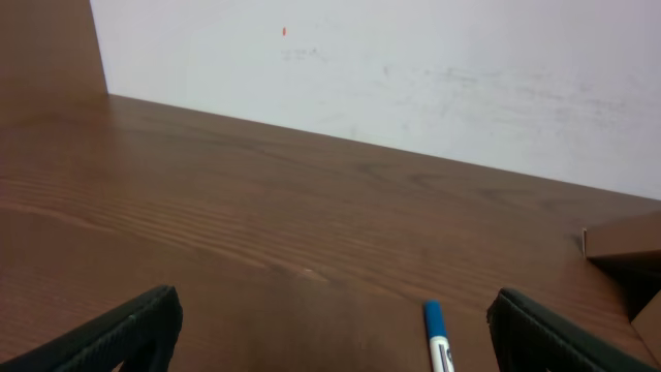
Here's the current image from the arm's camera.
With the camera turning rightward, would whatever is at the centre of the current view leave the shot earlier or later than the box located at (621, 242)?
Earlier
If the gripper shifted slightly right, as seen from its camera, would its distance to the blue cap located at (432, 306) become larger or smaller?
Smaller
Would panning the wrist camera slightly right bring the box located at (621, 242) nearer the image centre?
Yes
